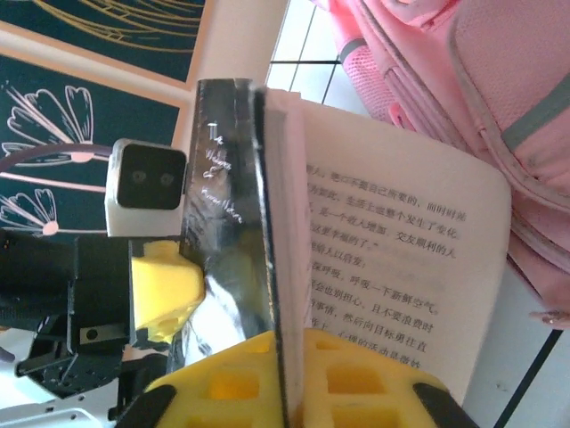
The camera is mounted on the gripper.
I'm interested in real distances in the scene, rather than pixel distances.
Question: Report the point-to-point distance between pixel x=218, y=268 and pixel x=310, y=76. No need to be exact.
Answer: ~35 cm

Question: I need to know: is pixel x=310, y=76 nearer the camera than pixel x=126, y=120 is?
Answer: Yep

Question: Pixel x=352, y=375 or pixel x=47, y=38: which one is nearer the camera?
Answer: Pixel x=352, y=375

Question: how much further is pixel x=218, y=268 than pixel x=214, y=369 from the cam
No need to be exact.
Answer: ~9 cm

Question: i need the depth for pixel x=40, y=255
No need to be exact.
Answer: ~24 cm

